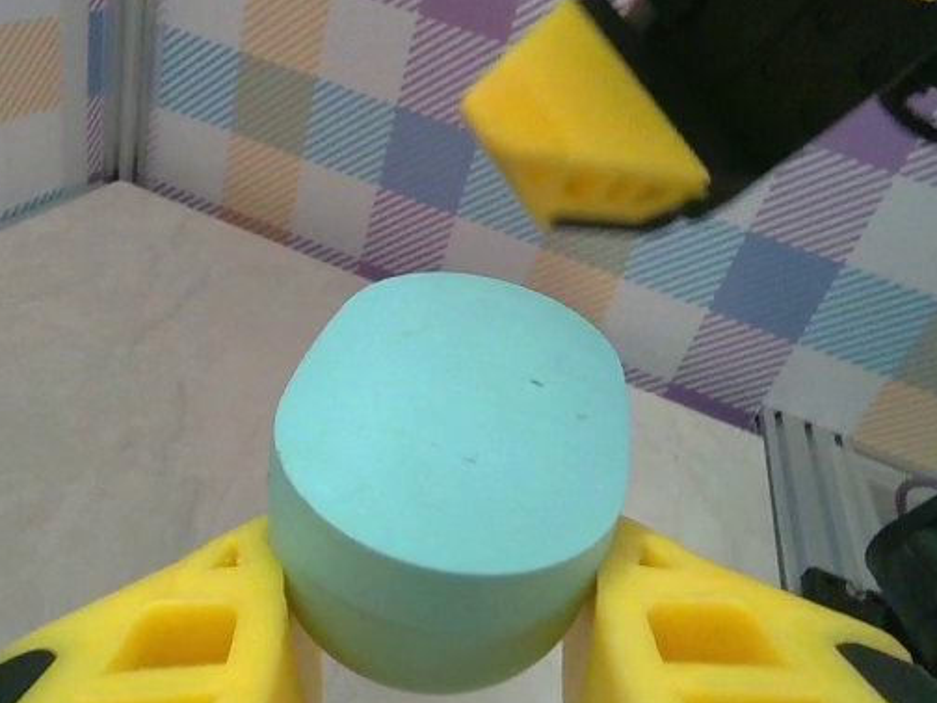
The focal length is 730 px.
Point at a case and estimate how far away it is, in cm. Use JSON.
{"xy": [447, 462], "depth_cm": 7.1}
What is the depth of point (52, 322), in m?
0.564
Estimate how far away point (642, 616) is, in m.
0.065
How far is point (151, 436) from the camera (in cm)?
49.0
